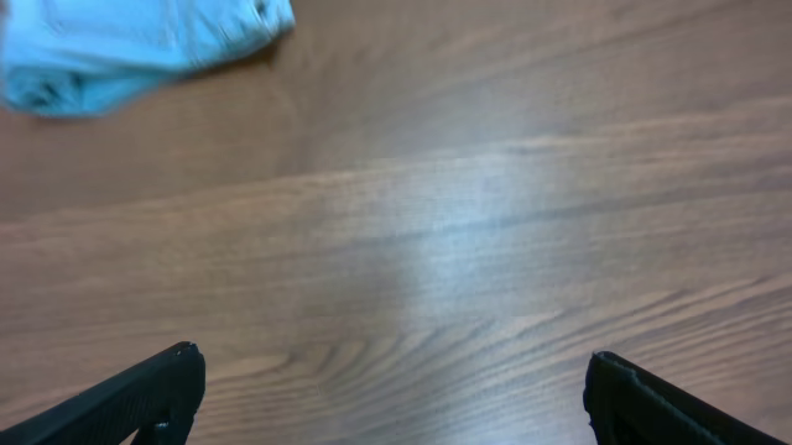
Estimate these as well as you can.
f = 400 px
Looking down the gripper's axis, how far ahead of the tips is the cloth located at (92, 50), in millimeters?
324 millimeters
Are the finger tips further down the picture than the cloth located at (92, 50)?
yes
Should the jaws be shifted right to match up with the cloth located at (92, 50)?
no
